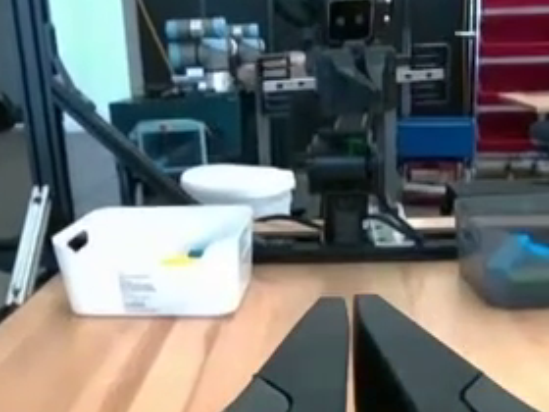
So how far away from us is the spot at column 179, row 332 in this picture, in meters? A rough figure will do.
about 0.61 meters

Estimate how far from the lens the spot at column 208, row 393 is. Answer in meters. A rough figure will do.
about 0.50 meters

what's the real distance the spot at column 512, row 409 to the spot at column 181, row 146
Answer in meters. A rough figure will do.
about 2.75 meters

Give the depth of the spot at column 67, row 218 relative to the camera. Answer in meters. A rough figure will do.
about 0.79 meters

